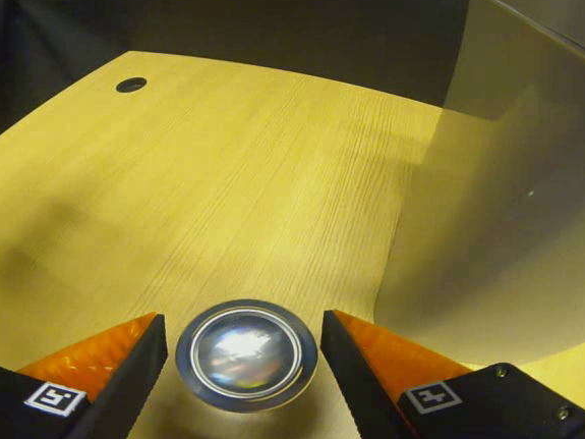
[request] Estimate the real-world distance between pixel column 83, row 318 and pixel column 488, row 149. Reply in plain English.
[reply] Pixel column 83, row 318 and pixel column 488, row 149 sit about 298 mm from each other.
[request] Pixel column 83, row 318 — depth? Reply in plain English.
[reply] The camera sees pixel column 83, row 318 at a depth of 219 mm.
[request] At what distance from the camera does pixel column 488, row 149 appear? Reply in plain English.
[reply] Pixel column 488, row 149 is at a depth of 112 mm.
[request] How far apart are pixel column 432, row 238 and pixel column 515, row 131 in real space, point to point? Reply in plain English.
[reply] distance from pixel column 432, row 238 to pixel column 515, row 131 is roughly 85 mm
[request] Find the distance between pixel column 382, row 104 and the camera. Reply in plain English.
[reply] Pixel column 382, row 104 sits 440 mm from the camera.
